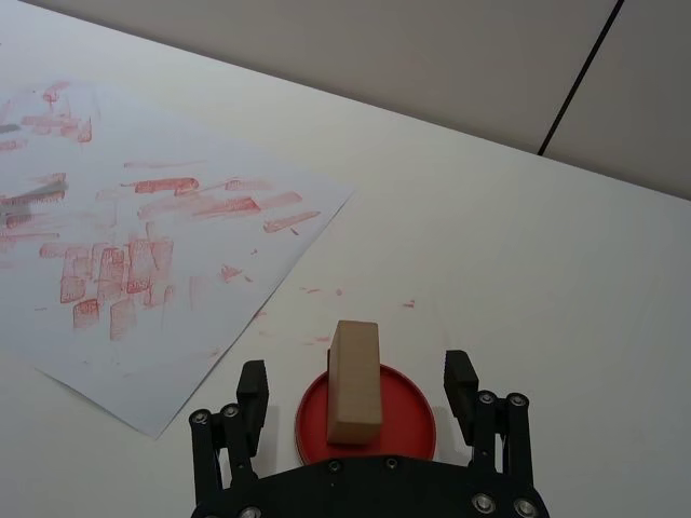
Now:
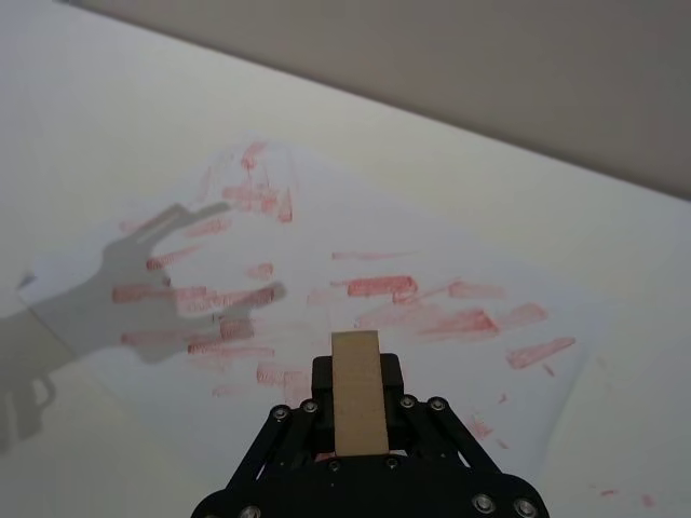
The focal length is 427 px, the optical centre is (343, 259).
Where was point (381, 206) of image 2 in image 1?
[176, 129]
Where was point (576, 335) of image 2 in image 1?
[322, 209]
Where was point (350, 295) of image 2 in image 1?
[137, 192]
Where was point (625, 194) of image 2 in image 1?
[384, 118]
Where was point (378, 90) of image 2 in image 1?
[188, 41]
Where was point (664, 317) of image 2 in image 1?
[391, 195]
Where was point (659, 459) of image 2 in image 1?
[363, 278]
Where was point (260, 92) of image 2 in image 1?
[71, 40]
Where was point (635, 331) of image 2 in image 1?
[368, 205]
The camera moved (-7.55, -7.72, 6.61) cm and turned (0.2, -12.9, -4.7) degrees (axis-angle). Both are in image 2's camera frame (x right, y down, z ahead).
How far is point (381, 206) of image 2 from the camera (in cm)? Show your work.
In image 1: (176, 129)
Lens distortion: small
Corrected for the turn = (176, 129) rotated by (-0.2, 12.9, 4.7) degrees = (290, 129)
Parallax in x = 290 - 381 = -91 px
Pixels from centre = 290 - 343 = -53 px
Depth = (focal length * move right - pixels from centre * move ahead) / parallax = (427 * (-7.55) - (-53) * 6.61) / (-91) = (-3223.85 - (-350.33)) / (-91) = -2873.52 / (-91) = 31.6 cm
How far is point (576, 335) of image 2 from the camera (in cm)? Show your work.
In image 1: (322, 209)
Lens distortion: small
Corrected for the turn = (322, 209) rotated by (-0.2, 12.9, 4.7) degrees = (423, 212)
Parallax in x = 423 - 576 = -153 px
Pixels from centre = 423 - 343 = 80 px
Depth = (focal length * move right - pixels from centre * move ahead) / parallax = (427 * (-7.55) - 80 * 6.61) / (-153) = (-3223.85 - 528.8) / (-153) = -3752.65 / (-153) = 24.5 cm
